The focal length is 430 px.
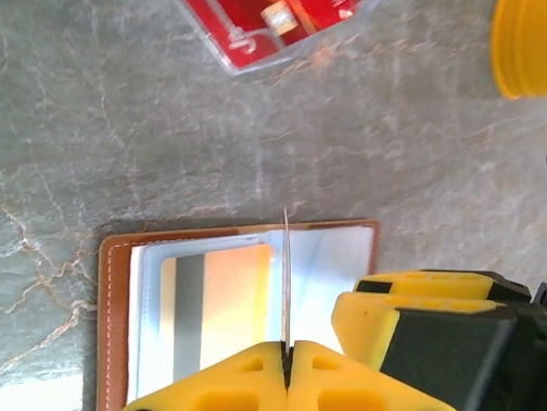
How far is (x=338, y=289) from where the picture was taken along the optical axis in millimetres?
228

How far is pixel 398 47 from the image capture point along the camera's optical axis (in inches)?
9.56

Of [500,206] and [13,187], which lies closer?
[13,187]

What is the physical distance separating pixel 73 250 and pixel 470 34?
0.286 meters

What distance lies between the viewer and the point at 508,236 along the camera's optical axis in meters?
0.391

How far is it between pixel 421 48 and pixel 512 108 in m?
0.149

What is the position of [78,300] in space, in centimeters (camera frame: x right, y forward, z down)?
(-6.8, 15.0, 3.3)

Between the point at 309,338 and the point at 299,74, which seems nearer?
the point at 299,74

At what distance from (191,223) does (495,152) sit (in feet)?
0.921

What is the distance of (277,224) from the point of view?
0.200 metres

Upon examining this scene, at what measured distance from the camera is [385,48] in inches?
9.29

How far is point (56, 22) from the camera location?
132 millimetres

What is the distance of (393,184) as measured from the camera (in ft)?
0.855

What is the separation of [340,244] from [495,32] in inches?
8.28

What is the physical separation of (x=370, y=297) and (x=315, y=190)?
66 millimetres

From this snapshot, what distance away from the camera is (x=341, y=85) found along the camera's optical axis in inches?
8.57

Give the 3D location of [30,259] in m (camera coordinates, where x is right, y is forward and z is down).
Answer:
(-0.078, 0.138, 0.017)

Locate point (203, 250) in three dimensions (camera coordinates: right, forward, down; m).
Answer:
(-0.027, 0.167, 0.018)

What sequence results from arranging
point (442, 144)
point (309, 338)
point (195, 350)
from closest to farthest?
1. point (195, 350)
2. point (309, 338)
3. point (442, 144)

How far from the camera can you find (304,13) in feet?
0.486

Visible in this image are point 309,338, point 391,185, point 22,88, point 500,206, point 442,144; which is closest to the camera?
point 22,88

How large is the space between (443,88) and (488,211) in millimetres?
132

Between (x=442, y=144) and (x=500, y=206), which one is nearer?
(x=442, y=144)
